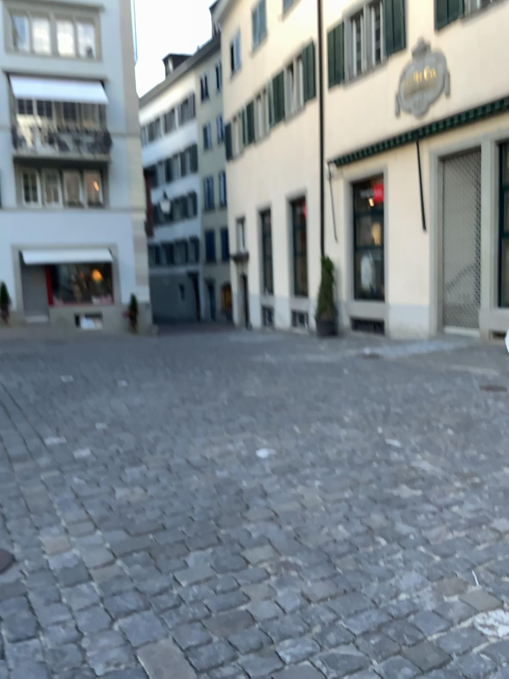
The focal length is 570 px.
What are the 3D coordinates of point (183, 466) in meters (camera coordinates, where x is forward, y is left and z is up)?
(3.77, 0.46, -0.89)

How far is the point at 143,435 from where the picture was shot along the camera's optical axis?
176 inches

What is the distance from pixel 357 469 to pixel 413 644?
176 centimetres

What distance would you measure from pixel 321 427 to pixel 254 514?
1.74 m

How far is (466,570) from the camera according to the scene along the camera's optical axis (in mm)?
2416

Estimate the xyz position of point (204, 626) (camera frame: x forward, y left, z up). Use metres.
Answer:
(2.07, 0.18, -1.06)

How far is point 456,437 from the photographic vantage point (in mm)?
4309

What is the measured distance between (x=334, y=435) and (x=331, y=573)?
81.1 inches

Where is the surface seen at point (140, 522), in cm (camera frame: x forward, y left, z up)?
(294, 58, -98)

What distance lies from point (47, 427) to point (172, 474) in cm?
162

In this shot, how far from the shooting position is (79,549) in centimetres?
267

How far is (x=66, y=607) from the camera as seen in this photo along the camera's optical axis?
7.25 ft

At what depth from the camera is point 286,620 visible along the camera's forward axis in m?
2.10

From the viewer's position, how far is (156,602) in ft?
7.32

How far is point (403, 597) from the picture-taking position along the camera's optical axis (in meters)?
2.24

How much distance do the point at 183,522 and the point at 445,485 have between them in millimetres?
1575

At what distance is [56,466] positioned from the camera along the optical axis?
380 cm
